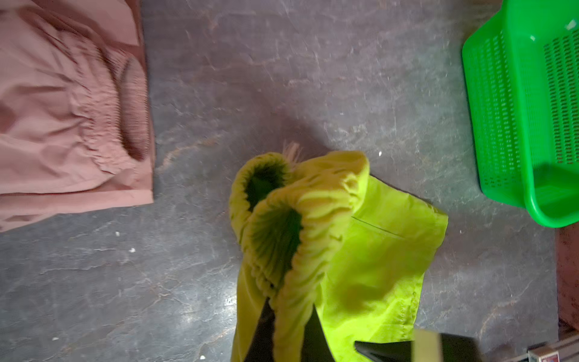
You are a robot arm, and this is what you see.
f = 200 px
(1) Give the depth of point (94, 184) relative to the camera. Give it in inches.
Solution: Looks like 9.8 inches.
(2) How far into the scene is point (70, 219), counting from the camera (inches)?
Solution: It's roughly 10.6 inches from the lens.
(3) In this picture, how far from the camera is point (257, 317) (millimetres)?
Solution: I'd say 111 millimetres.
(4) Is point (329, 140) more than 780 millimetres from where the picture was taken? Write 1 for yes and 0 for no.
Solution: 0
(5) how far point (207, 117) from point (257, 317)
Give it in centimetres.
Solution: approx 27.1 centimetres
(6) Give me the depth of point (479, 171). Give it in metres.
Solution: 0.408 metres.
